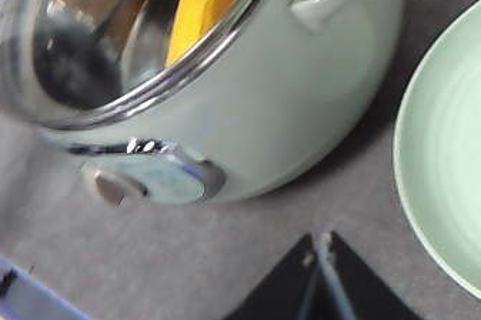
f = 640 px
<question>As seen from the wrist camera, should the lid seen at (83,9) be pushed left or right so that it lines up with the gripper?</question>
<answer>Right</answer>
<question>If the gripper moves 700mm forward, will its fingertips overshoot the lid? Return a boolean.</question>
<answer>True</answer>
